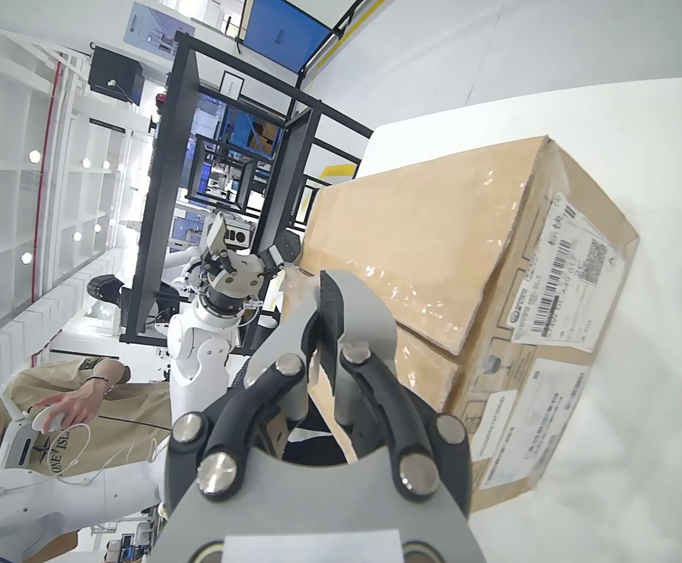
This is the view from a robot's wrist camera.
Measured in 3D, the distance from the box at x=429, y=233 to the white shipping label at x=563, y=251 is 78 millimeters.
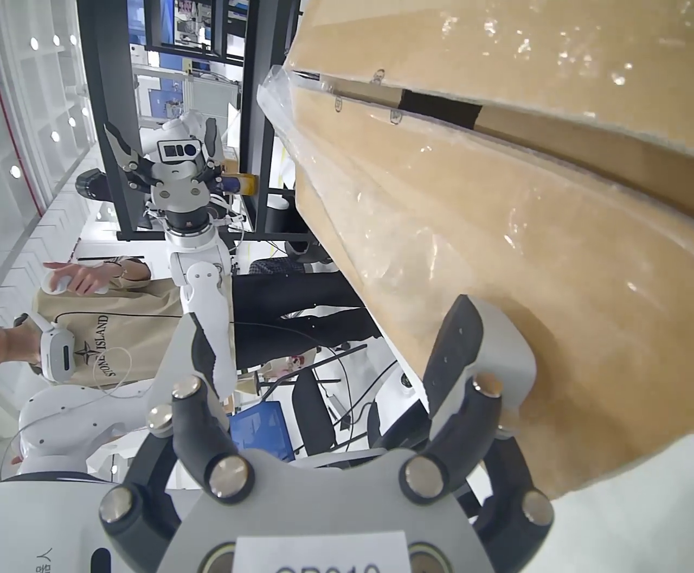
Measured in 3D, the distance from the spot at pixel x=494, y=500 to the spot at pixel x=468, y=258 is 88 millimeters.
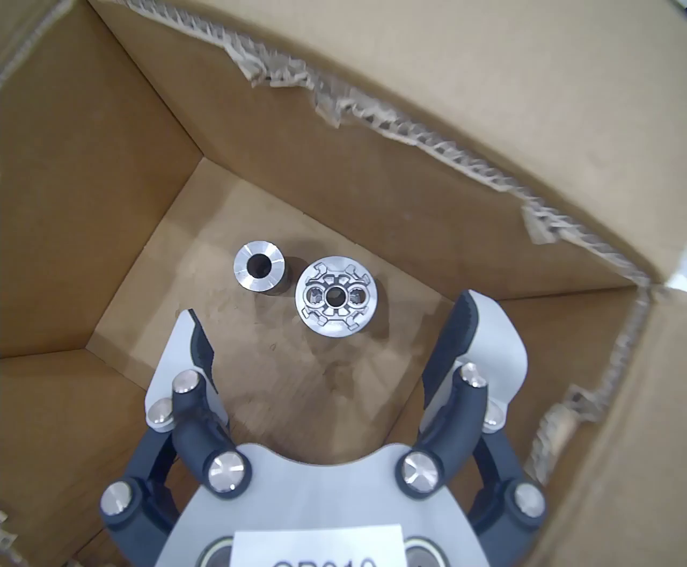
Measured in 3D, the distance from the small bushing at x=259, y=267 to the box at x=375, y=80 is 150 millimeters.
